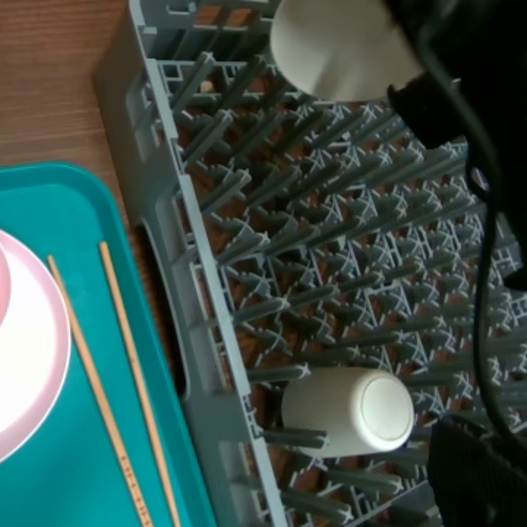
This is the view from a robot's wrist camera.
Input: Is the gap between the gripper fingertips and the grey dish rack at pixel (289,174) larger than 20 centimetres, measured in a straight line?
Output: Yes.
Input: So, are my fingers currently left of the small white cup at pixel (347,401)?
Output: Yes.
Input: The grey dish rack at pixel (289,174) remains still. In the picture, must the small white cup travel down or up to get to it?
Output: Up.
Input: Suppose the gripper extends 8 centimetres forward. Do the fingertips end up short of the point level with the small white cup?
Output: Yes.
